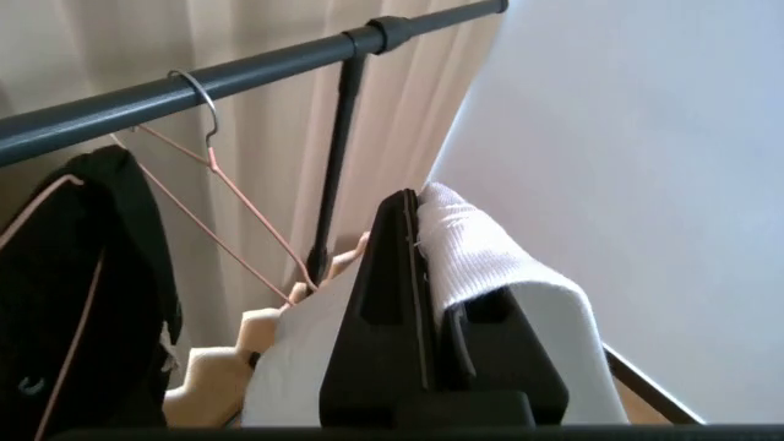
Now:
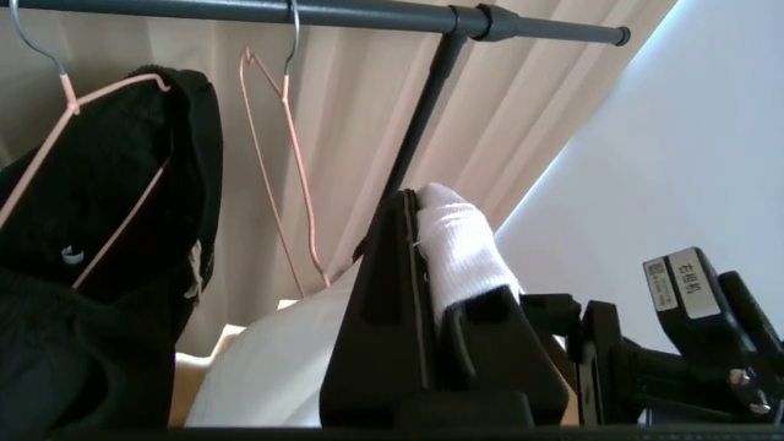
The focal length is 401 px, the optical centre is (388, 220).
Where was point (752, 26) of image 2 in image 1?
out of view
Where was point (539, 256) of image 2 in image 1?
[473, 190]
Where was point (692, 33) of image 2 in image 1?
out of view
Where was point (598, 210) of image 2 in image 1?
[514, 136]
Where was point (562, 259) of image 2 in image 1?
[494, 187]
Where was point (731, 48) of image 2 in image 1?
out of view
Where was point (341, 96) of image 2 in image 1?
[249, 111]
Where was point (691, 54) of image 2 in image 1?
out of view
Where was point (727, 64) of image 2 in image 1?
out of view
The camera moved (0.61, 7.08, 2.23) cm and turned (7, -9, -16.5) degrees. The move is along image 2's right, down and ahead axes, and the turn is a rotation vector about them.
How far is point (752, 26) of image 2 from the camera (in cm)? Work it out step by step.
In image 1: out of view, so can't triangulate
Estimated depth ≈ 90.9 cm
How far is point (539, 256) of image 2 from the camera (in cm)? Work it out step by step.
In image 1: (473, 190)
Lens distortion: small
Without the rotation = (473, 190) rotated by (-7, 9, 16.5) degrees = (539, 274)
Shift in y = 274 - 256 = 18 px
Pixels from centre = 274 - 220 = 54 px
Depth = (focal length * move down - pixels from centre * move ahead) / shift = (401 * 7.08 - 54 * 2.23) / 18 = (2839.08 - 120.42) / 18 = 2718.66 / 18 = 151.0 cm
